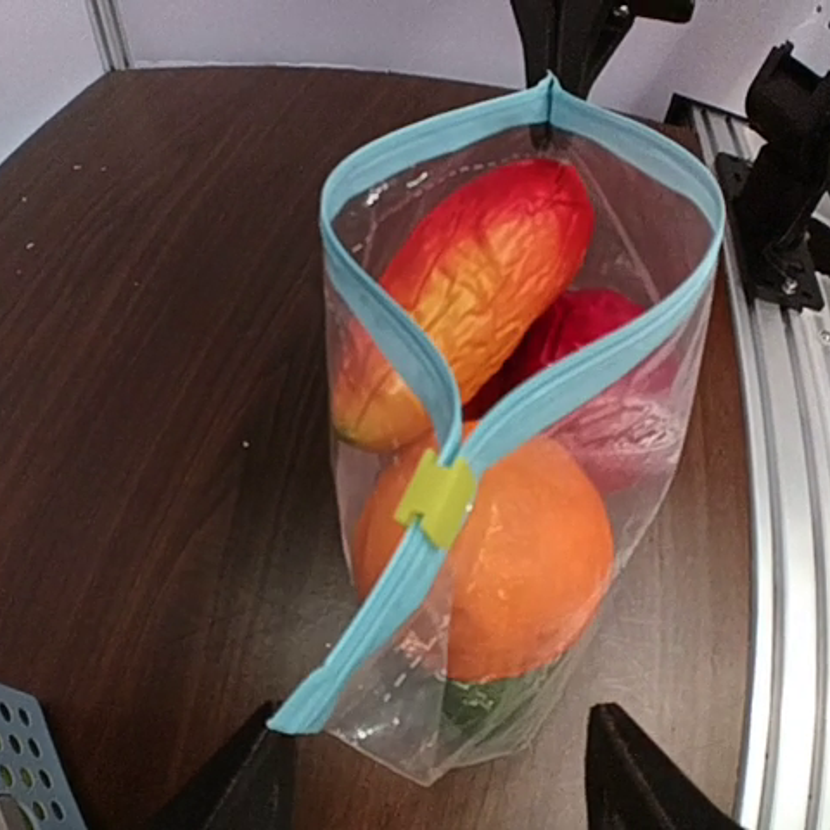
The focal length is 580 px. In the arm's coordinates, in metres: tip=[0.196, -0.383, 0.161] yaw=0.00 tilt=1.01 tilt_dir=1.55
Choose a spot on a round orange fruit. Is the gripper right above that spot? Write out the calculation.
Round orange fruit: pixel (529, 561)
Where the gripper would land: (426, 755)
Offset right in the image: about 0.021 m
Offset up in the image: about 0.042 m
Image right, in the arm's axes = (cos(yaw), sin(yaw)) = (cos(0.00), sin(0.00)) = (1.000, 0.000)
Image up, in the arm's axes = (-sin(yaw), cos(yaw)) = (0.000, 1.000)
Move = offset right * image right + offset up * image up = 0.021 * (1.000, 0.000) + 0.042 * (0.000, 1.000) = (0.021, 0.042) m
New position = tip + move = (0.196, -0.383) + (0.021, 0.042) = (0.217, -0.341) m
Length of the move = sqrt(0.021^2 + 0.042^2) = 0.047 m
Lined up (within 0.02 m)? 0.047 >= 0.02, so no
